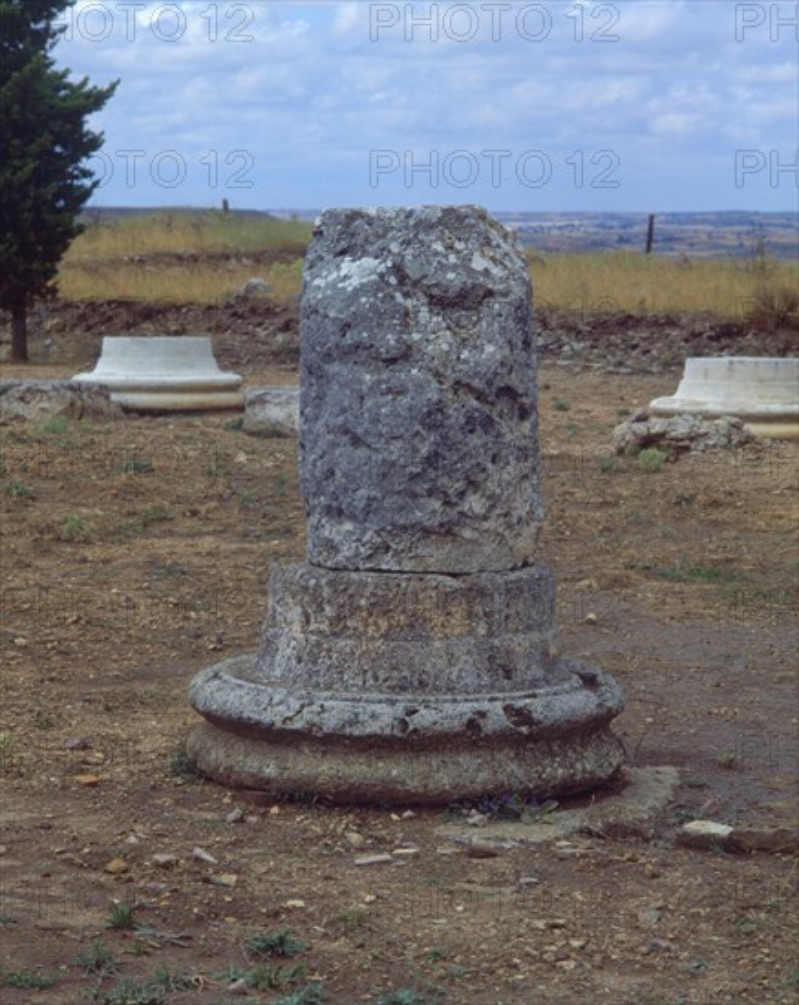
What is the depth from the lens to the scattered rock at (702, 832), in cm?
527.3
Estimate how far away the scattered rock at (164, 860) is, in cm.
499.2
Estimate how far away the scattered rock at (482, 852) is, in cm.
508.6
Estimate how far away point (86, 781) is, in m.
5.89
